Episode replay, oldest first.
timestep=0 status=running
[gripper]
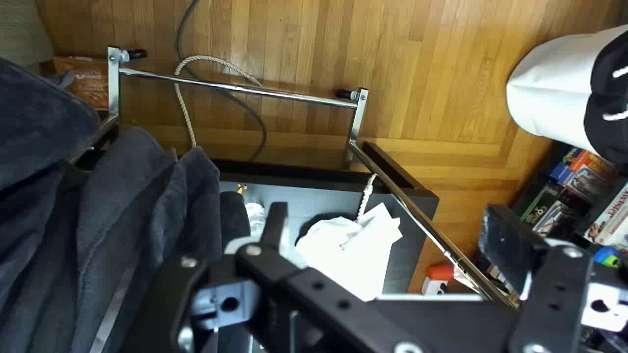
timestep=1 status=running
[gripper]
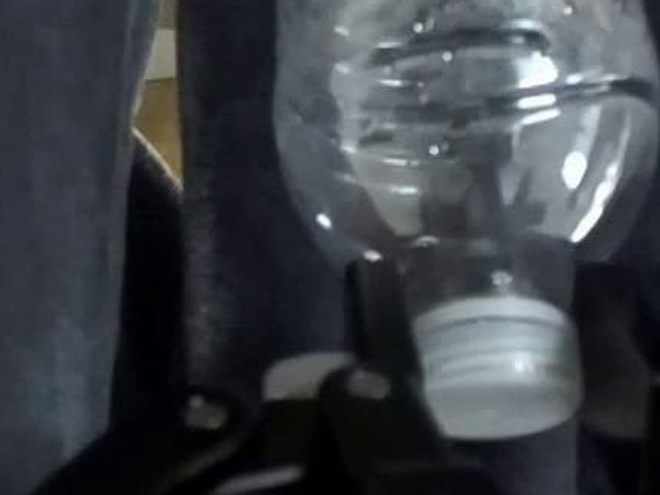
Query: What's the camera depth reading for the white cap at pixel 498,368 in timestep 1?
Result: Maybe 155 mm.
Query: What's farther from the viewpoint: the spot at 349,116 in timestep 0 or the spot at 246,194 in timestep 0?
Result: The spot at 349,116 in timestep 0, by depth.
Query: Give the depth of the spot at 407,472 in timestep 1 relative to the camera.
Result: Estimated at 103 mm.
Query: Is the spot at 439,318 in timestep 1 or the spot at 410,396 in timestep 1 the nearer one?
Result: The nearer one is the spot at 410,396 in timestep 1.
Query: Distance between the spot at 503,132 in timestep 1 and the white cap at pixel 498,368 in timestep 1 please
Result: 35 mm or so.
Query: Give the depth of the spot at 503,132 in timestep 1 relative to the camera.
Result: About 164 mm from the camera.
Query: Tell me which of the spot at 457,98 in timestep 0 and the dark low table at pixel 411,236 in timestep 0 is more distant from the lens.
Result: The spot at 457,98 in timestep 0 is further away.
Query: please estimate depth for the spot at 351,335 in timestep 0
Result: Looks like 74 mm.
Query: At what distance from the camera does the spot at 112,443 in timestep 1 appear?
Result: 113 mm from the camera.
